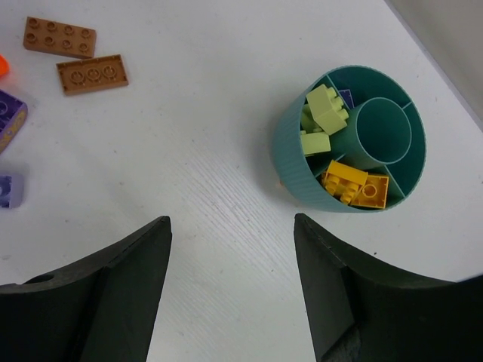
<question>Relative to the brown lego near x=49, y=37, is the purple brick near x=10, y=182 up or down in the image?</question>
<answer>down</answer>
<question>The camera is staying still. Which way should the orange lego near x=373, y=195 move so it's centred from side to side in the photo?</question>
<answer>left</answer>
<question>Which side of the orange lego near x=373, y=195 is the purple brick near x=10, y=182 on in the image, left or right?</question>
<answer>left</answer>
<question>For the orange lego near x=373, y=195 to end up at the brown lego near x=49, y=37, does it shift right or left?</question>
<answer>left</answer>
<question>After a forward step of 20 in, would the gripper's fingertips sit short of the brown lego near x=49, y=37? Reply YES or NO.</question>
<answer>NO</answer>
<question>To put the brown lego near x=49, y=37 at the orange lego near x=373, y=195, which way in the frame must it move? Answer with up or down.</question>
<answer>down</answer>
